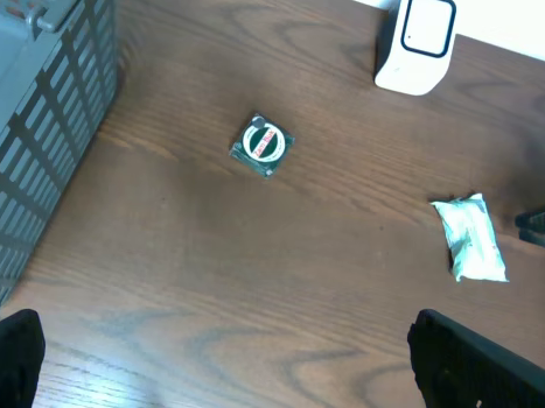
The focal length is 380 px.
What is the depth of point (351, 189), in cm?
52.4
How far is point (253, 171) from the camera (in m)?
0.509
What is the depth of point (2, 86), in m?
0.215
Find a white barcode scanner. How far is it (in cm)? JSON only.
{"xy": [419, 29], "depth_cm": 51.4}
